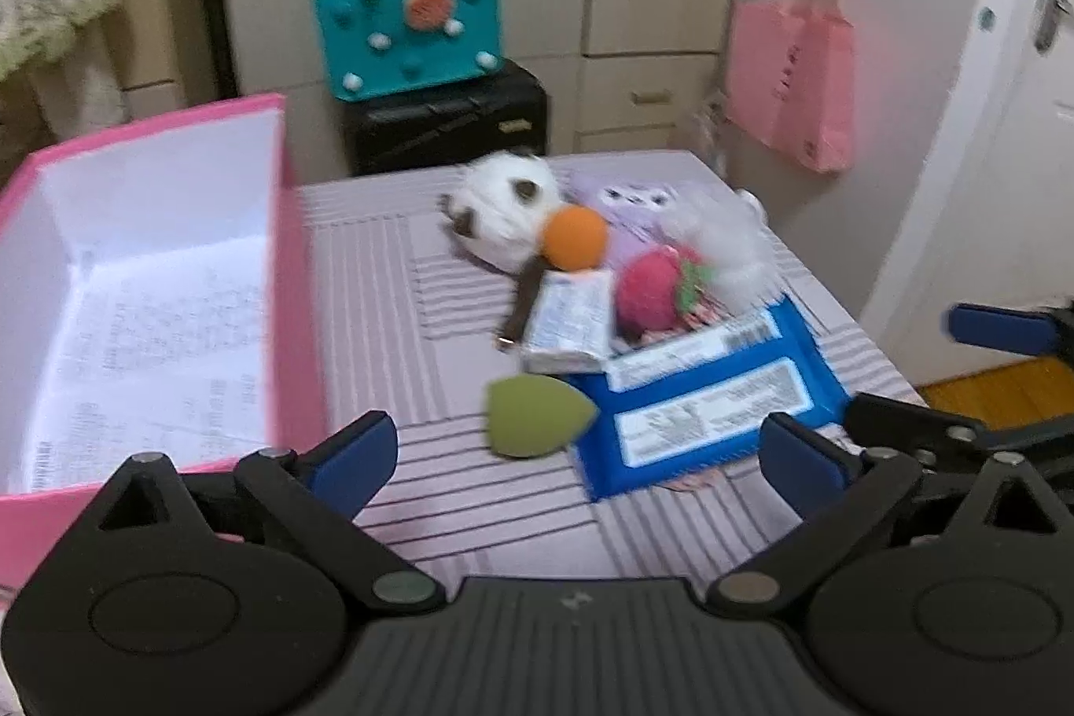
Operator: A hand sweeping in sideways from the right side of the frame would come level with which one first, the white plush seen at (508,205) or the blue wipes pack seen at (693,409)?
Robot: the blue wipes pack
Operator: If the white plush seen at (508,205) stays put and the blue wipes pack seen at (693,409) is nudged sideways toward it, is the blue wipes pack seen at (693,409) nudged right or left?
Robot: left
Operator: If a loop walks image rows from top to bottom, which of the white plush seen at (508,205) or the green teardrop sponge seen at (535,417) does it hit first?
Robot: the white plush
